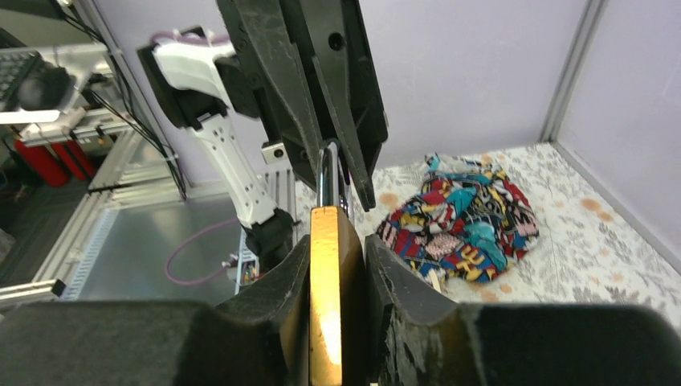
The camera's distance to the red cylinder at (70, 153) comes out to 2187 millimeters.
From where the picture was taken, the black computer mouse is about 573 millimeters away.
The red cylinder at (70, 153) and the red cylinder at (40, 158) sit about 323 millimeters from each other.
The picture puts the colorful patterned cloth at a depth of 677 millimeters.
